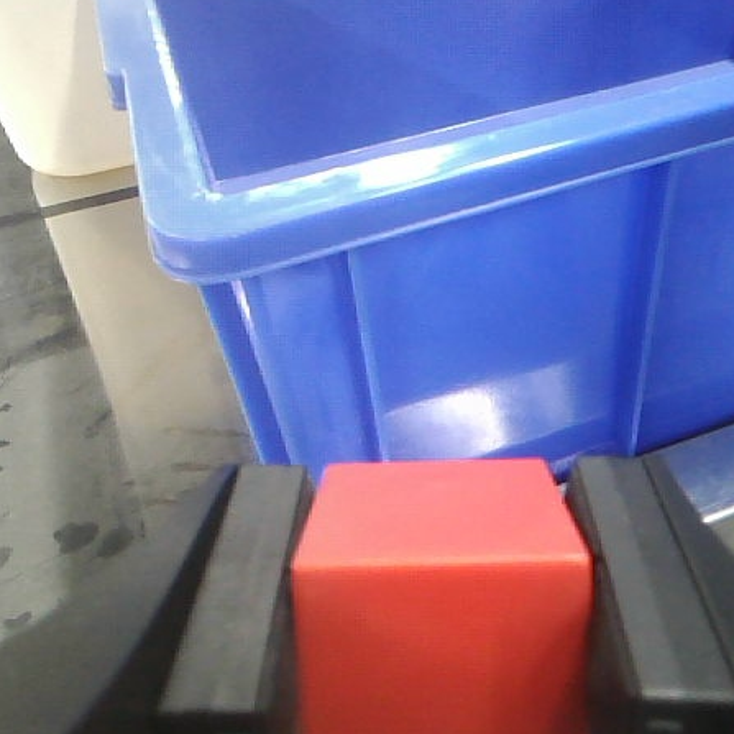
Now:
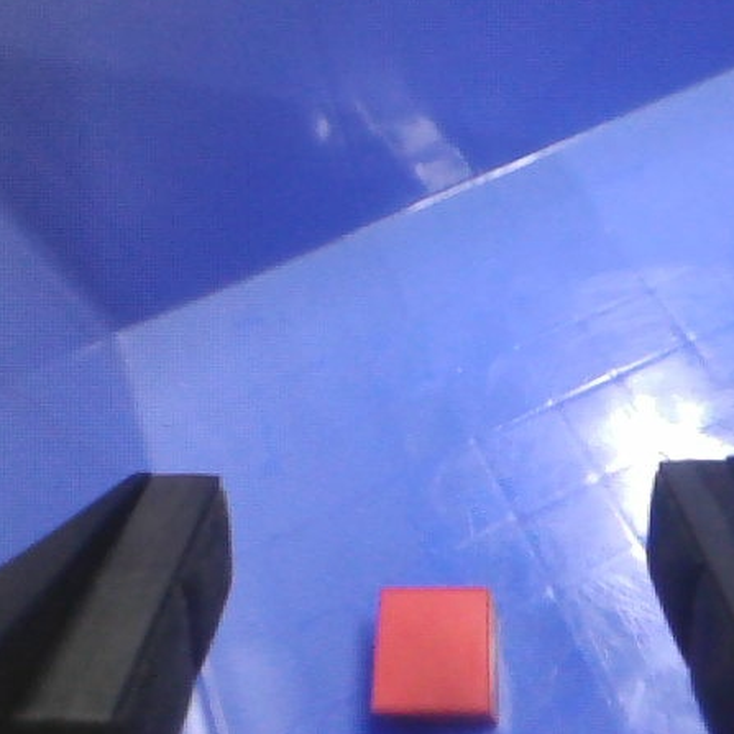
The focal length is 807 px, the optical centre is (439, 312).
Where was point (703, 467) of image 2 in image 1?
on the gripper
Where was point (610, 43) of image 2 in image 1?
[547, 35]
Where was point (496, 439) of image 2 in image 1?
hidden
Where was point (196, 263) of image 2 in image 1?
[271, 137]
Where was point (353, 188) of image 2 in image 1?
[378, 104]
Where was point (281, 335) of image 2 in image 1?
hidden
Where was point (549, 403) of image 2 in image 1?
hidden
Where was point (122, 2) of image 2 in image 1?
out of view
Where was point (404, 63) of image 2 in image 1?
[418, 17]
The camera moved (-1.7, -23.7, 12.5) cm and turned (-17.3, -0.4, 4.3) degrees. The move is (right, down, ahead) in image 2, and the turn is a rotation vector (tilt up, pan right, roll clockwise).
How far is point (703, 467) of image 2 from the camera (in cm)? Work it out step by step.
In image 1: it moves with the camera, so can't triangulate
Estimated depth ≈ 10.6 cm
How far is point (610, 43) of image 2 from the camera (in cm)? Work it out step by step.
In image 1: (547, 35)
Lens distortion: small
With the camera's turn undone = (547, 35) rotated by (17.3, 0.4, -4.3) degrees = (537, -289)
Parallax in y = -289 - 43 = -332 px
Pixels from centre = -289 - 312 = -601 px
Depth = (focal length * move down - pixels from centre * move ahead) / parallax = (807 * (-23.7) - (-601) * 12.5) / (-332) = (-19125.9 - (-7512.5)) / (-332) = -11613.4 / (-332) = 35.0 cm
